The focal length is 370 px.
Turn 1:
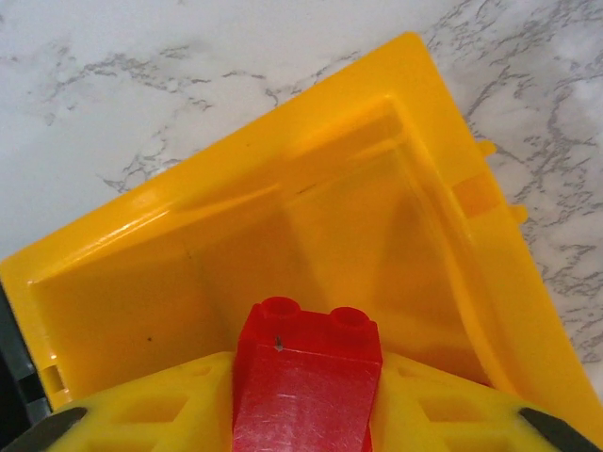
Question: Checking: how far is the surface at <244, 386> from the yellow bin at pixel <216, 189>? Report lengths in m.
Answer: Roughly 0.045 meters

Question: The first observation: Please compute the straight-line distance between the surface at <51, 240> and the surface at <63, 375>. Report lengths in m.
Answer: Roughly 0.035 meters

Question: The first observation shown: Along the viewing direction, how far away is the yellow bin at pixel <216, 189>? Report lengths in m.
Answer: Roughly 0.086 meters

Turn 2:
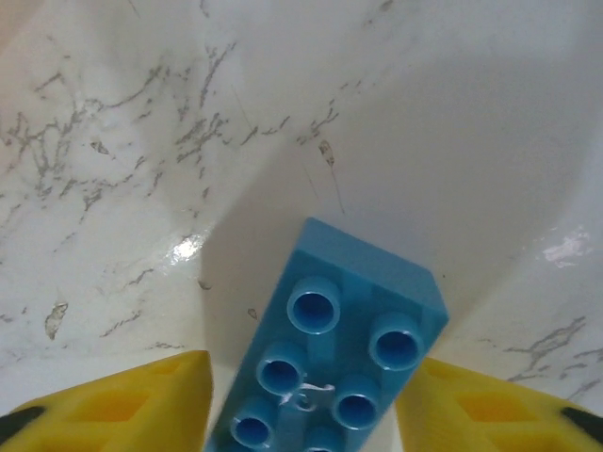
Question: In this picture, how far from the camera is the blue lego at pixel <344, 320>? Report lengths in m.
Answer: Roughly 0.073 meters

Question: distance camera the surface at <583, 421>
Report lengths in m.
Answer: Roughly 0.060 meters

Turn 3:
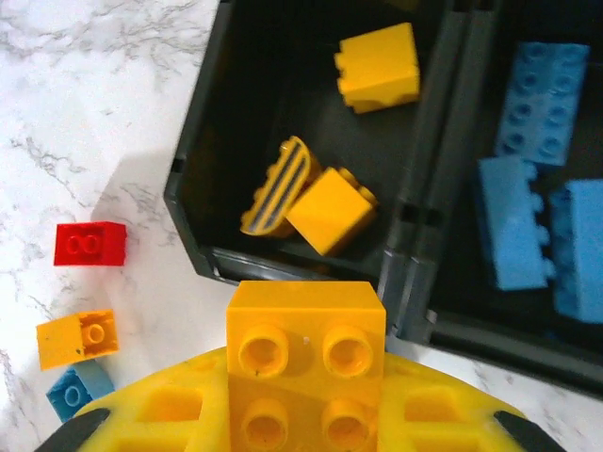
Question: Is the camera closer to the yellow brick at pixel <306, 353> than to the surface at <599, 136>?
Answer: Yes

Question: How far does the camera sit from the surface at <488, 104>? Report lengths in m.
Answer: Roughly 0.206 meters

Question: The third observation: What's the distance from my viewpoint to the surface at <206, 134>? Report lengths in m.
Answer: Roughly 0.189 meters

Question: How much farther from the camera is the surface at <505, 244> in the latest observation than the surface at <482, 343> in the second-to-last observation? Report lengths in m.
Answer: 0.085 meters

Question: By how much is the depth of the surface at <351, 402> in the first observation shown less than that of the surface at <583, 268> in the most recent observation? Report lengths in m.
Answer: 0.082 meters

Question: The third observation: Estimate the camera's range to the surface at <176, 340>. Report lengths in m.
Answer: Roughly 0.259 meters

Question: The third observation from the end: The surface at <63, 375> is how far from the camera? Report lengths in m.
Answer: Roughly 0.095 meters

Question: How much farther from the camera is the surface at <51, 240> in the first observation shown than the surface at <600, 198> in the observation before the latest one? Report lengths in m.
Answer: 0.020 meters

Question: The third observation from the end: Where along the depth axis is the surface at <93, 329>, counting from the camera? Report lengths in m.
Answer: Roughly 0.102 meters

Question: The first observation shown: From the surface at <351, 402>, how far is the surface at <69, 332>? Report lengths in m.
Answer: Roughly 0.075 meters

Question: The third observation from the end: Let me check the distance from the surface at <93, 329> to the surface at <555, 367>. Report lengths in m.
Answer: Roughly 0.115 meters

